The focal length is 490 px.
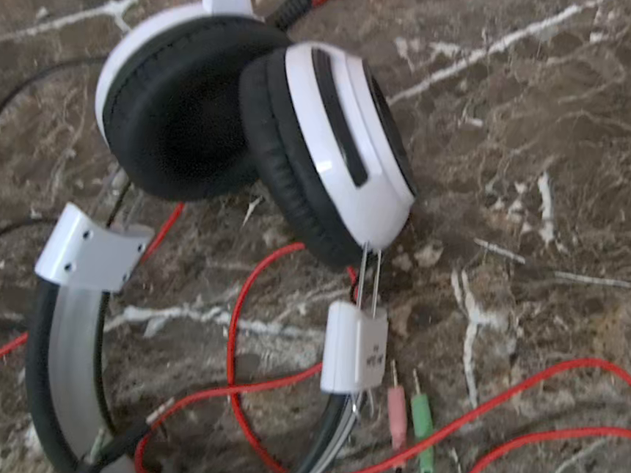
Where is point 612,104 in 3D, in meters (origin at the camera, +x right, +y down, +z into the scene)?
(0.173, -0.073, 0.254)

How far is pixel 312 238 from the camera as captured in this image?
21.9 centimetres

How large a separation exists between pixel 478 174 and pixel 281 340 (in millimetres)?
138

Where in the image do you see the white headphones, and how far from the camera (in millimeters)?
(290,127), 203 millimeters

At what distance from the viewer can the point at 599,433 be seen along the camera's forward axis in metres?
0.195

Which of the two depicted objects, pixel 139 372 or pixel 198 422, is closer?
pixel 198 422

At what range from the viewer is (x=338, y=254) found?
226mm

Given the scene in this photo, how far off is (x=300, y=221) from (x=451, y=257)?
9.4cm

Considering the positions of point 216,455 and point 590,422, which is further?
point 216,455

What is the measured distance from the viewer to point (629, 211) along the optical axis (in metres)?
0.233

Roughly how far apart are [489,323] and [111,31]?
32.5 cm

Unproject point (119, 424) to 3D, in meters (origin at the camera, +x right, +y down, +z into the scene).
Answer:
(-0.094, 0.090, 0.297)

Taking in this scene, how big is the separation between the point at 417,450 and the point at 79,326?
17.8 centimetres

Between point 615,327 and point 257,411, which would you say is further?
point 257,411

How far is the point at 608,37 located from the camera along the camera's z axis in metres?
0.268

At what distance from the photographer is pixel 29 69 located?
0.409m

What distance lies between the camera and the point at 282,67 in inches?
8.44

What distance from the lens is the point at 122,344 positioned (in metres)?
0.312
